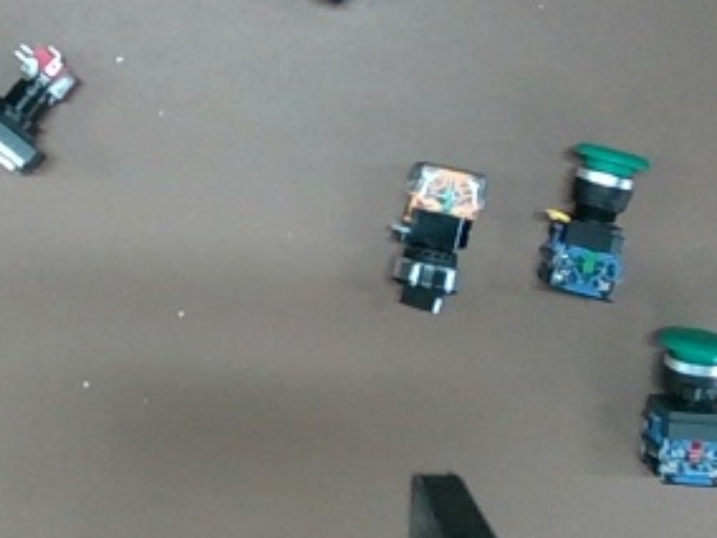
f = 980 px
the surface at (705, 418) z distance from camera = 56.1 cm
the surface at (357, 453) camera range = 56.9 cm
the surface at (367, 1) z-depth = 52.9 cm
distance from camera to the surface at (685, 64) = 55.4 cm
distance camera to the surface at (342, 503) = 57.3 cm
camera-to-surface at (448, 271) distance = 53.3 cm
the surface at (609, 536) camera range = 59.2 cm
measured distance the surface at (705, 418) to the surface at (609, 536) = 8.8 cm
